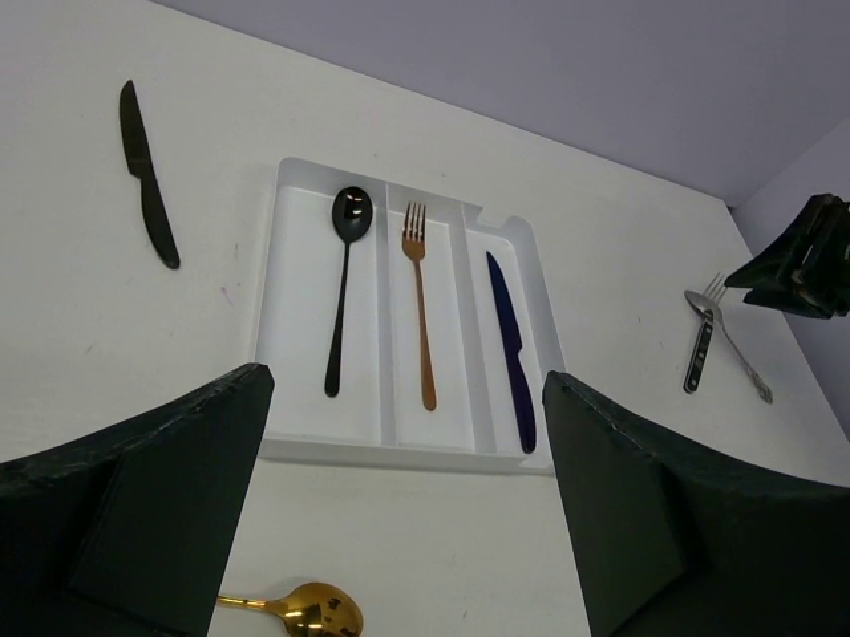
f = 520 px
Query: In 'the gold spoon at (316,609) is ___ the camera than the copper fork at (415,219)', which phrase, closer to or farther from, would make the sentence wrong?
Result: farther from
Query: Is it wrong to say the black knife at (137,151) isn't to the left of the gold spoon at (316,609)?
Result: yes
Query: If a depth cutoff kept only the closer of the copper fork at (415,219) and the gold spoon at (316,609), would the copper fork at (415,219) be kept?
Result: no
Query: In image coordinates where x increases rightward, what sign, negative or positive, does the horizontal displacement from the copper fork at (415,219) to the black knife at (137,151) have?
Result: negative
